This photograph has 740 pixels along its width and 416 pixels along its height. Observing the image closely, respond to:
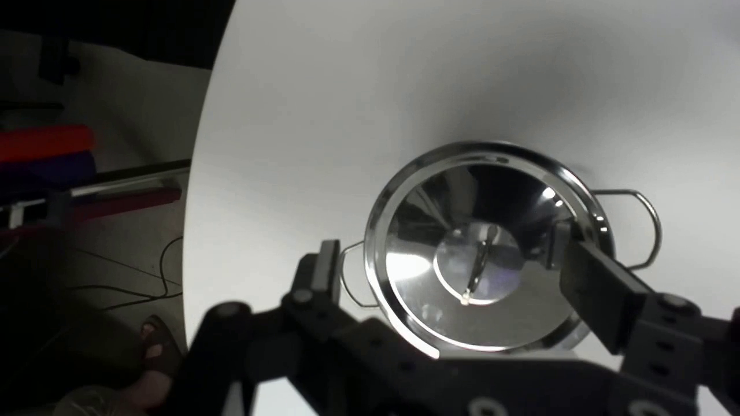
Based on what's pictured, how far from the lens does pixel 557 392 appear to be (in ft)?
0.284

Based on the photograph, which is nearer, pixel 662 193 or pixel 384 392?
pixel 384 392

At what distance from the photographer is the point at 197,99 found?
1.178m

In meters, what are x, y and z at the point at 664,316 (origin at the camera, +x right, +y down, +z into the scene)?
(0.076, 0.028, 0.110)

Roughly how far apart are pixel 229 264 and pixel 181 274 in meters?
1.099

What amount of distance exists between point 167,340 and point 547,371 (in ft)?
4.745

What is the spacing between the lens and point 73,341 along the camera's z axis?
1477mm

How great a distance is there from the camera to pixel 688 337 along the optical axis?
0.095 m

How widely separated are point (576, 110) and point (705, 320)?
132 mm

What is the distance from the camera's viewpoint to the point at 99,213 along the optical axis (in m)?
1.062

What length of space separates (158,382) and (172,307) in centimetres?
21.7

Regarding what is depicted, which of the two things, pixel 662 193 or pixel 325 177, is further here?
pixel 325 177

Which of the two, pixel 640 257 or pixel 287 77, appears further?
pixel 287 77

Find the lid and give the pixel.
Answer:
(488,245)

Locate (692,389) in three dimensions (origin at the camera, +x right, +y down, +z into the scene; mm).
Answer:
(61, 34, 80)

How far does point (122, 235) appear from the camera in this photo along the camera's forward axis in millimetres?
1314

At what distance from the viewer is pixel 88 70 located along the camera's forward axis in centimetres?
126.6

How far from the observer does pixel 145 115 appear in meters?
1.246
